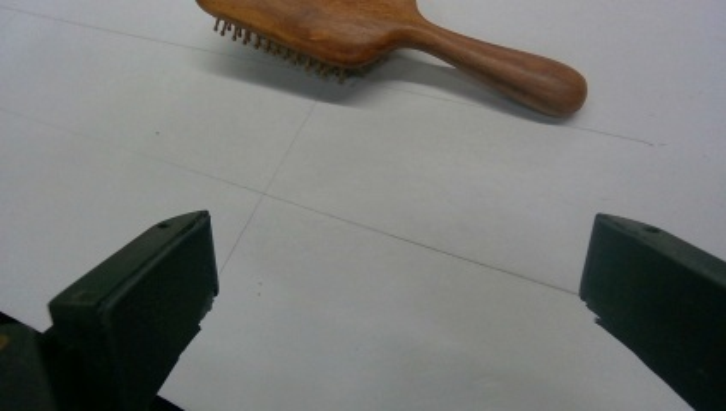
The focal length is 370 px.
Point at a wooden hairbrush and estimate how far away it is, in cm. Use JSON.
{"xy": [334, 35], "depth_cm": 20.6}
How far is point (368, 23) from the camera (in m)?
0.21
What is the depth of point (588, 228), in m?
0.18
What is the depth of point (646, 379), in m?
0.15
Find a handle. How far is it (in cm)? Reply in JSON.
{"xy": [533, 79], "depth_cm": 19.8}
